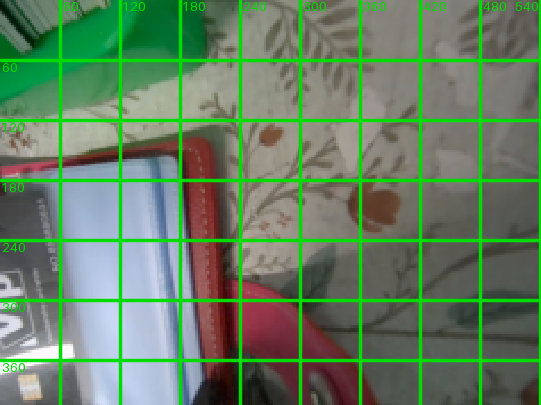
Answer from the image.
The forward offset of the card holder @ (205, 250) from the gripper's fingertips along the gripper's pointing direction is 0.5 inches.
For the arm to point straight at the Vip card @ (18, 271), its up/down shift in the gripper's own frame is 1.1 inches up.
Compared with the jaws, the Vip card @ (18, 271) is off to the left.
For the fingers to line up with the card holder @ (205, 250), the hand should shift 0.3 inches left.
